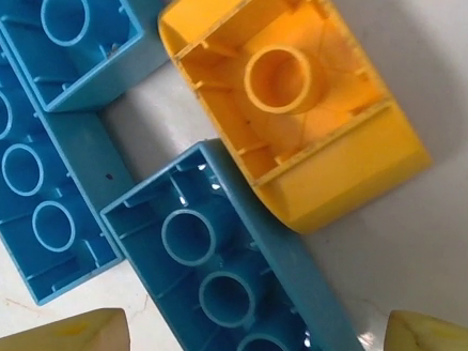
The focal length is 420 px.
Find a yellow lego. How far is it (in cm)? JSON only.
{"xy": [313, 128], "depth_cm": 9.6}
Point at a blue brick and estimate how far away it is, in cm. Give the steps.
Location: (237, 287)
Edge pixels: (177, 337), (309, 255)
Span in pixels = √((309 − 177)² + (337 − 255)²) = 155 px
Physical span ≈ 3.6 cm
Distance from the camera = focal length × physical span / span in pixels = 420 × 3.6 / 155 = 9.8 cm
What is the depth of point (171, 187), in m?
0.106
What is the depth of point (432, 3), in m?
0.090
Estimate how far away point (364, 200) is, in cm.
9.0
